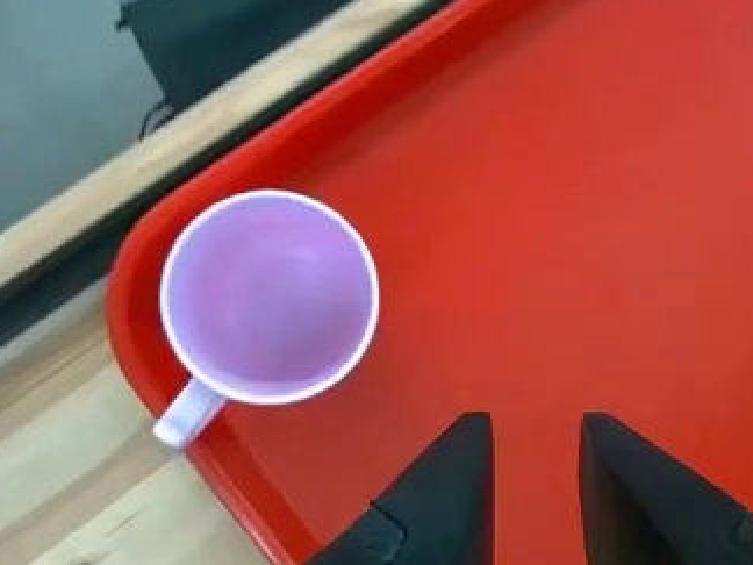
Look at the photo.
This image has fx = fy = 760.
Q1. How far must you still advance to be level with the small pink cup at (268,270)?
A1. 27.0 cm

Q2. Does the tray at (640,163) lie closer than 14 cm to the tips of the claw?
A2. no

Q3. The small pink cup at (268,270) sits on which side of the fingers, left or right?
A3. left

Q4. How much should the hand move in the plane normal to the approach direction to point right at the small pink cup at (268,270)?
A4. 11.7 cm to the left, 5.0 cm down

